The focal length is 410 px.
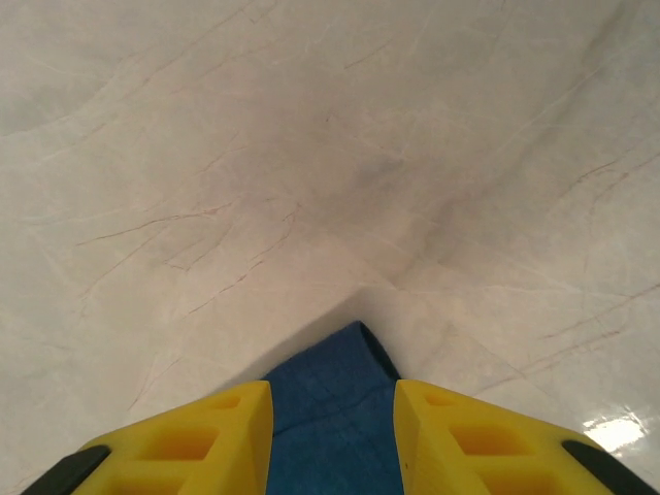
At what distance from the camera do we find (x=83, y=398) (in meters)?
0.15

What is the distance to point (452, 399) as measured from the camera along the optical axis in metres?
0.08

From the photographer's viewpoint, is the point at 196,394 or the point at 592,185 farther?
the point at 196,394

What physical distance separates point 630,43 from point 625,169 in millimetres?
32

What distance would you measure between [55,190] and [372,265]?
114mm

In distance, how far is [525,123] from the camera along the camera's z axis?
0.365 feet

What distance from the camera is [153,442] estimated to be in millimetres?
67

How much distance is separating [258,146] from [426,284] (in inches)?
2.63

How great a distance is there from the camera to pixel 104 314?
0.474 ft

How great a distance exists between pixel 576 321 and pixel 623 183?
0.04 metres

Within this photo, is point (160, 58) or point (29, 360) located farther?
point (29, 360)

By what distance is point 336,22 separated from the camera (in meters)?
0.12

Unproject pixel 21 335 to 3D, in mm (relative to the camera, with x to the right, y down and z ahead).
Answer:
(-116, 33, 152)

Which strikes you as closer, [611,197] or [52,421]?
[611,197]

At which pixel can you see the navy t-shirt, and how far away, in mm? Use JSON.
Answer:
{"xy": [335, 449], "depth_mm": 133}

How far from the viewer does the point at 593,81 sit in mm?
107

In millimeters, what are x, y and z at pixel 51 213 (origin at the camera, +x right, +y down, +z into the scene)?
(-98, -12, 143)

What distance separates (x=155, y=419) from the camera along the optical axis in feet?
0.23
